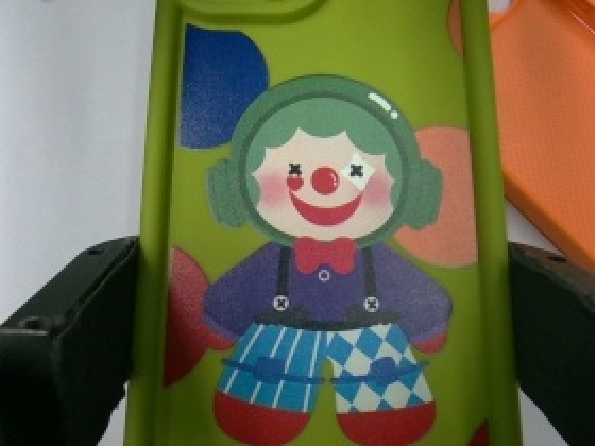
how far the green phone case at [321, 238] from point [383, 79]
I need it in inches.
1.3 in

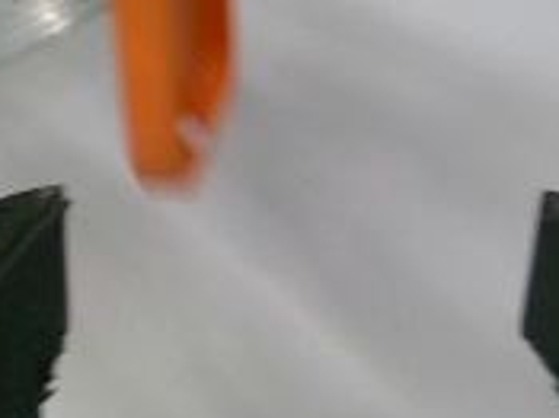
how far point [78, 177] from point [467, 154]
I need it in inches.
5.7 in

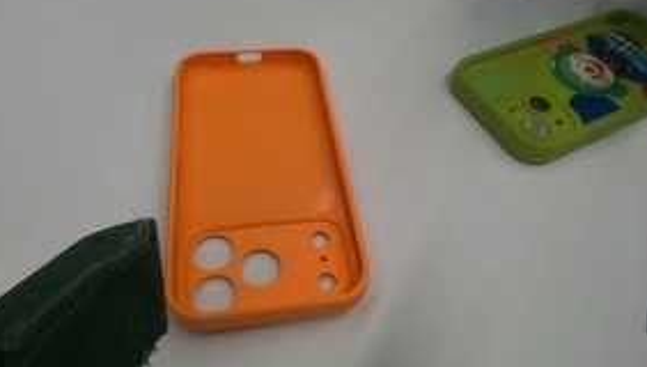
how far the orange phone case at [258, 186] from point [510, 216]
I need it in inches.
4.6 in

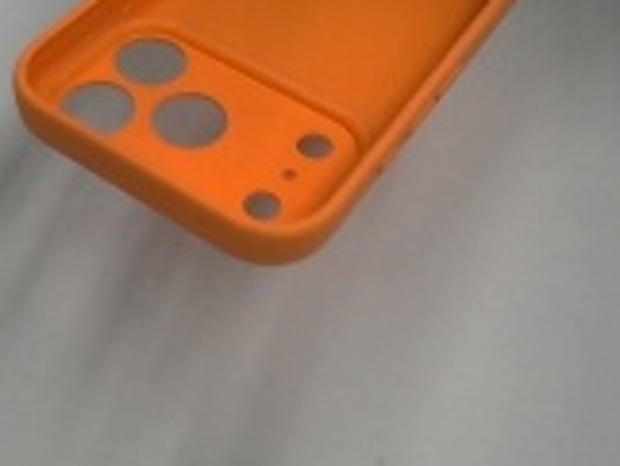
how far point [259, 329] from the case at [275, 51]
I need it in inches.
2.9 in

